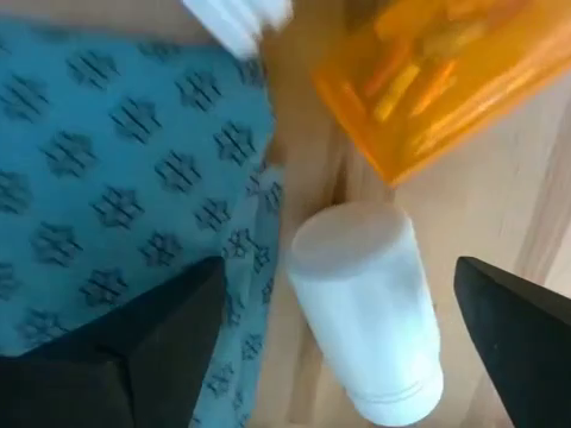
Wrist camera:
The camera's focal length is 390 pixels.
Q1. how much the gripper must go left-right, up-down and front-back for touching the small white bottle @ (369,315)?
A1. right by 0.2 inches / down by 0.2 inches / back by 0.4 inches

